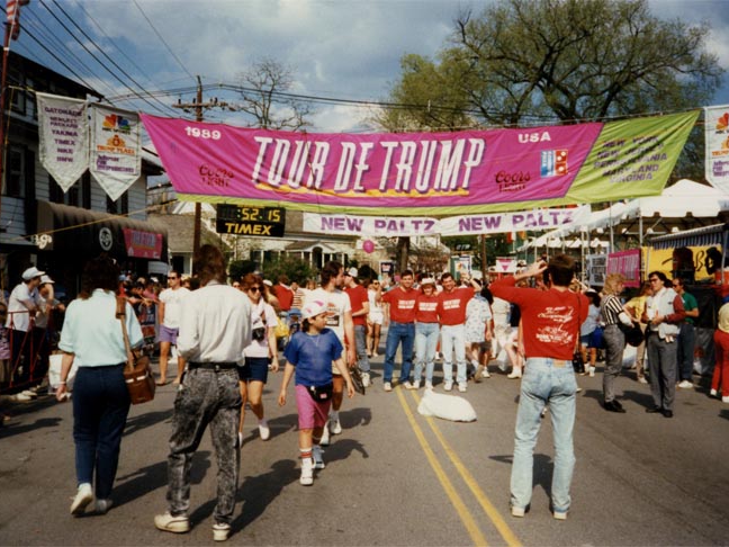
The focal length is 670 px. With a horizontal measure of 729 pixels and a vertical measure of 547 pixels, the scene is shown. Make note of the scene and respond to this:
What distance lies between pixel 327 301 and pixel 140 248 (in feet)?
84.2

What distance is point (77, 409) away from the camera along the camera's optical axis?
5406mm

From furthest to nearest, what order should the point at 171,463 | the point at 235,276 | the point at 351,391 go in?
the point at 235,276, the point at 351,391, the point at 171,463

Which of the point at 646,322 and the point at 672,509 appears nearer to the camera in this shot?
the point at 672,509

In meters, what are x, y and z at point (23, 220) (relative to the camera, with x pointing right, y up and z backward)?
(-12.09, 1.89, -23.95)

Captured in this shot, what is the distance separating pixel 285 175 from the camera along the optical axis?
1216 centimetres

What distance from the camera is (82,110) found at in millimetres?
11289

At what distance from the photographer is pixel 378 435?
27.8ft

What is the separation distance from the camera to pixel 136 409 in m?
10.6

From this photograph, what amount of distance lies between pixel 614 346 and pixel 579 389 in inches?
75.3

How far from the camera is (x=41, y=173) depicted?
25.5 m

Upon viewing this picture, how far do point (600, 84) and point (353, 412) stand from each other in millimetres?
34991

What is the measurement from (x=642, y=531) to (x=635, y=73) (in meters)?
38.1

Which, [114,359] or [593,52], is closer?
[114,359]

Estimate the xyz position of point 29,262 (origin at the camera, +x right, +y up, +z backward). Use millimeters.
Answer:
(-12073, 385, -24389)

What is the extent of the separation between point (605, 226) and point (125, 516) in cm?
1733

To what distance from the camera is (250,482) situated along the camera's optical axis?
6412mm

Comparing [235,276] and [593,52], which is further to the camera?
[235,276]

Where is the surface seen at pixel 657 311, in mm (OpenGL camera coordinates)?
(4675, -602, -10734)

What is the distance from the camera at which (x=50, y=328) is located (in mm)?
12420

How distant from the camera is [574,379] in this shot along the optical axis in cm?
545

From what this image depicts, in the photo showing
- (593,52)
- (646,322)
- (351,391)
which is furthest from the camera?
(593,52)

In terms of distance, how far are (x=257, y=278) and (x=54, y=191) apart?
2101 centimetres
